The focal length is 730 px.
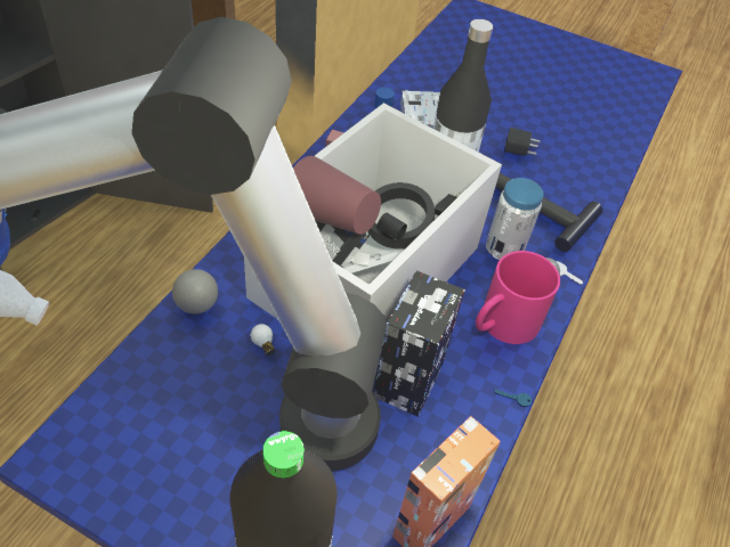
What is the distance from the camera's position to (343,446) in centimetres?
84.8

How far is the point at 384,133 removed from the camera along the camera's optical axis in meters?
1.080

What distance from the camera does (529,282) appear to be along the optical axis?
102.3 centimetres

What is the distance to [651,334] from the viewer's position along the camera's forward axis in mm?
2050

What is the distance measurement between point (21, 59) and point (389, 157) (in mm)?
1206

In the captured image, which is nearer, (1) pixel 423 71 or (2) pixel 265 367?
(2) pixel 265 367

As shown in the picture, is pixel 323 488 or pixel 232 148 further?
pixel 323 488

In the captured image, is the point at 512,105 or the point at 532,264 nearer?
the point at 532,264

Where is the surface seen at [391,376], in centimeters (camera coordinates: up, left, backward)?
(-12.5, -3.3, -88.2)

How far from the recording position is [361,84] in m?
2.480

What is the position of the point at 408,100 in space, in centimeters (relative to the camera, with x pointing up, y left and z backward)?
(31.0, -7.9, -130.4)

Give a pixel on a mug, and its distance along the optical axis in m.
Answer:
[513,309], 0.954 m

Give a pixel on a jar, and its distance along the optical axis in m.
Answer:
(514, 217), 1.029 m

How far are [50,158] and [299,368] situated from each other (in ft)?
1.001

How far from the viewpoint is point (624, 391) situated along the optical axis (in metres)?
1.918

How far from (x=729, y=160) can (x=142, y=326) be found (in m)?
2.326

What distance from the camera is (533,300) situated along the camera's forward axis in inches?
36.72

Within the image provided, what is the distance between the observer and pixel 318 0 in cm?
195.5

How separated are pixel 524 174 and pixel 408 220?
9.48 inches

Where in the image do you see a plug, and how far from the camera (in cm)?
(520, 143), 125.0 cm

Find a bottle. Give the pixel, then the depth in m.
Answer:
(283,497), 0.554 m
